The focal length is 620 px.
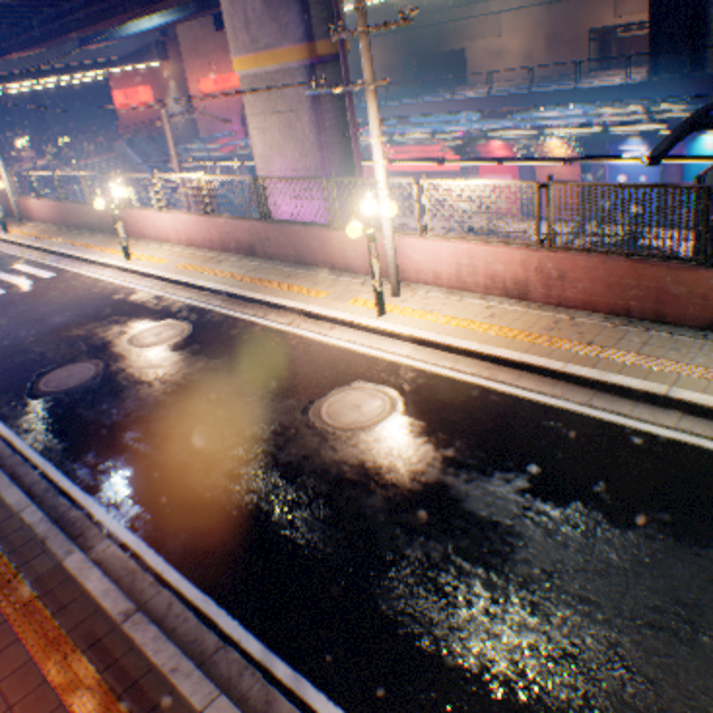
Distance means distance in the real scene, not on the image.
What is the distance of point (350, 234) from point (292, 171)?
6.63 meters

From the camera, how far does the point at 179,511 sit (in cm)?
788

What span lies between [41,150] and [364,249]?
2167 inches

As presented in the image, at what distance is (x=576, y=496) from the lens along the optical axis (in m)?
7.31

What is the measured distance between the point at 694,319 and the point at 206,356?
825cm

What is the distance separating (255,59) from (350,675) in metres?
14.6

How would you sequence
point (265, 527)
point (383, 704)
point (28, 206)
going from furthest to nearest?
point (28, 206) → point (265, 527) → point (383, 704)

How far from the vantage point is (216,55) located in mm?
46102

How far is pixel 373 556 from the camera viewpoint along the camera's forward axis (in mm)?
6864

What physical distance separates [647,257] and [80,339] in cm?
1136

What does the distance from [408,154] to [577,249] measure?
103 feet

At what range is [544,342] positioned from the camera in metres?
10.1

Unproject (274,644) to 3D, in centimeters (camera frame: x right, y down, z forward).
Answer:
(-78, 264, 605)

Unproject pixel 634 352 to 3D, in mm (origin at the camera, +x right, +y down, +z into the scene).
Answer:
(4043, -105, 9507)

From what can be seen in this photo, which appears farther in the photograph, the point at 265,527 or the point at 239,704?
the point at 265,527

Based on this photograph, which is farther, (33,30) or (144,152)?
(144,152)

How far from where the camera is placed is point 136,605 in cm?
637

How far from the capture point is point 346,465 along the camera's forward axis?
8311 mm

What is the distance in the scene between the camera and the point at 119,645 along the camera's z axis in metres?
5.95

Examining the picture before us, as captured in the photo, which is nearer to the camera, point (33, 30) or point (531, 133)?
point (531, 133)

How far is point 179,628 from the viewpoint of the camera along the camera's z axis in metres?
6.30

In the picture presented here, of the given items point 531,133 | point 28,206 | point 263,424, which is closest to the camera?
point 263,424

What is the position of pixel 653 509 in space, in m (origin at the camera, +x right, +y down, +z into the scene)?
(3.09, 1.57, 7.00)
